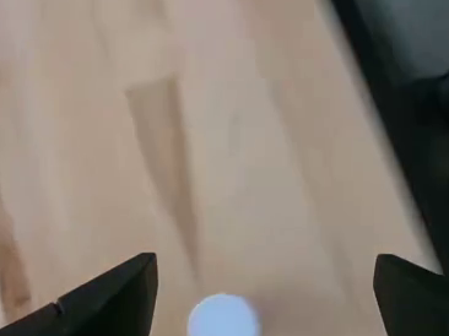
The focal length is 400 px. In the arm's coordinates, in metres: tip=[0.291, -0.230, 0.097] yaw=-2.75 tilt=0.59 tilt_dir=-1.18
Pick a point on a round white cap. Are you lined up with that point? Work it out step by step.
Round white cap: pixel (221, 330)
Where the gripper would land: (258, 287)
Offset right in the picture ~ -0.017 m
Offset up in the picture ~ -0.019 m
Picture right, in the arm's axes = (cos(yaw), sin(yaw)) = (cos(-2.75), sin(-2.75)) = (-0.924, -0.382)
Picture up, in the arm's axes = (-sin(yaw), cos(yaw)) = (0.382, -0.924)
Move = offset right * picture right + offset up * picture up = -0.017 * (-0.924, -0.382) + (-0.019) * (0.382, -0.924) = (0.008, 0.024) m
Goal = tip + move = (0.291, -0.230) + (0.008, 0.024) = (0.299, -0.206) m
Length of the move = sqrt(0.008**2 + 0.024**2) = 0.025 m
Lined up (within 0.02 m)? 0.025 >= 0.02, so no
